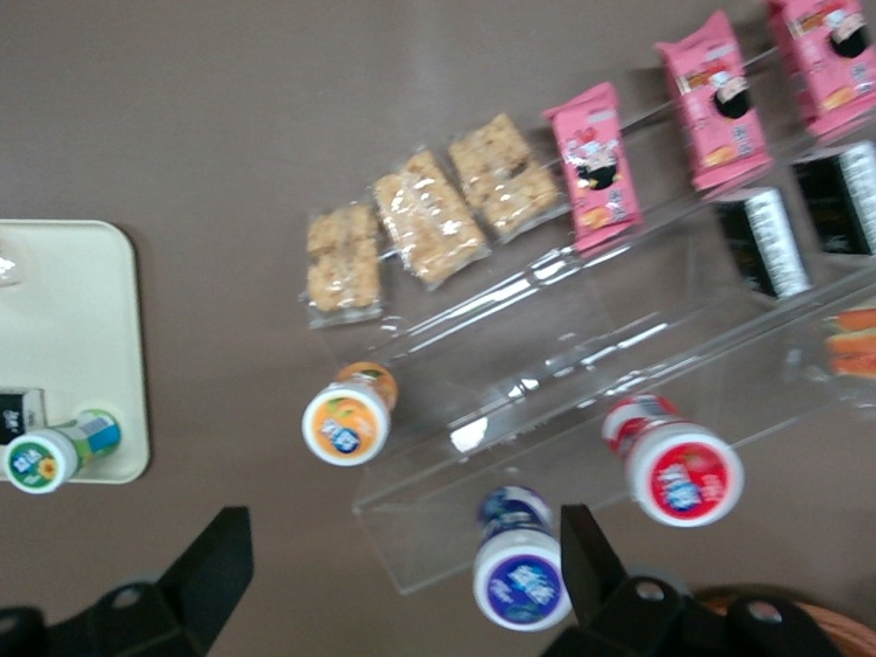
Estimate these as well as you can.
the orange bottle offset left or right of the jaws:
Left by 0.06 m.
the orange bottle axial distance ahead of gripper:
0.19 m.
